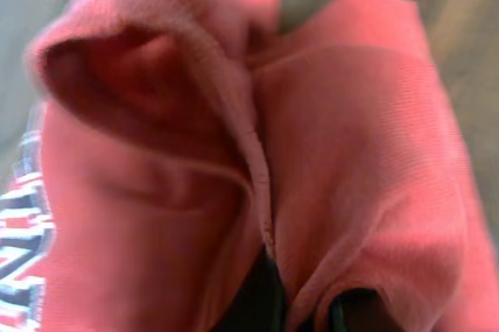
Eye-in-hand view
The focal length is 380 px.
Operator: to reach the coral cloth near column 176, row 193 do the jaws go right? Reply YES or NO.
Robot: NO
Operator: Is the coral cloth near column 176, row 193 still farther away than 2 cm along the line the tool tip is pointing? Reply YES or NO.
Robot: YES
